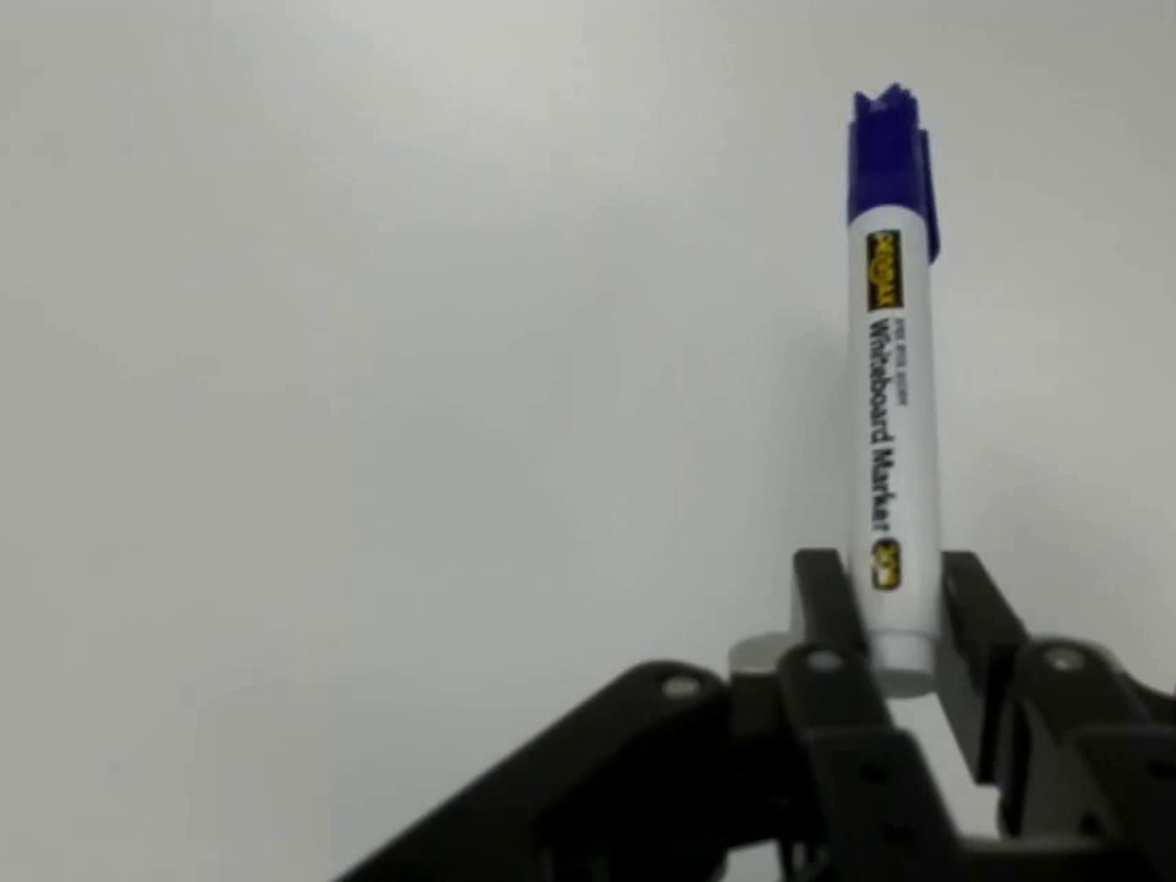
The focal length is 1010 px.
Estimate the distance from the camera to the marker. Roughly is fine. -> Approx. 0.19 m
